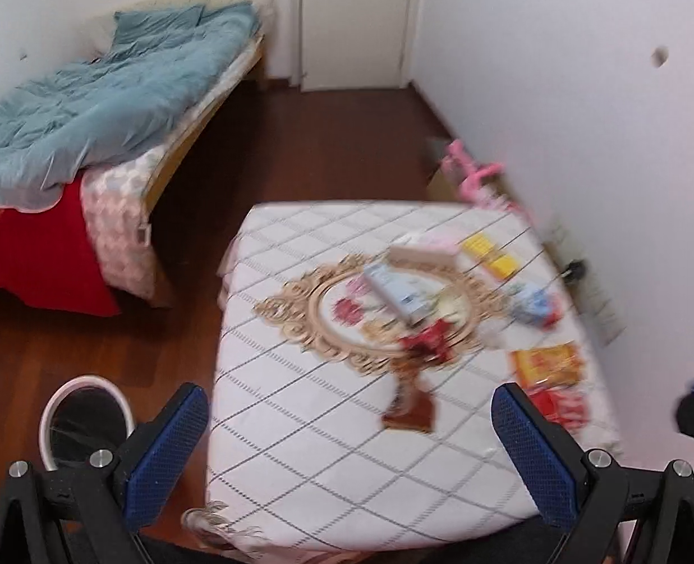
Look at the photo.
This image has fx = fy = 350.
| the point at (184, 426) depth estimate | 94 mm |
| relative depth the point at (211, 320) wrt the point at (628, 321) | 334 mm |
| depth reading for the point at (345, 227) | 624 mm |
| line length the point at (211, 320) to the point at (348, 425) | 743 mm |
| the point at (276, 164) range from camera | 1597 mm |
| point-to-point distance the point at (345, 227)–the point at (276, 164) | 1136 mm |
